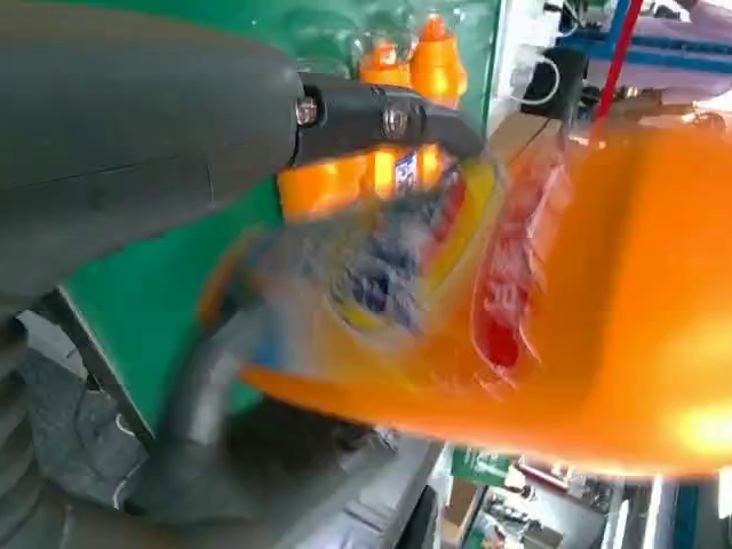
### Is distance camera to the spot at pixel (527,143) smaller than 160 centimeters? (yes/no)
yes

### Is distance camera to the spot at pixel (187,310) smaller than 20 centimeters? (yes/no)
no

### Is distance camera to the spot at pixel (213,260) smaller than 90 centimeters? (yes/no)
yes

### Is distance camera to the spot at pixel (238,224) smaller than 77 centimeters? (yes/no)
yes

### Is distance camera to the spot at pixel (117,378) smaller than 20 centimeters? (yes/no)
no

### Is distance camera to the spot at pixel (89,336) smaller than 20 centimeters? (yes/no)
no

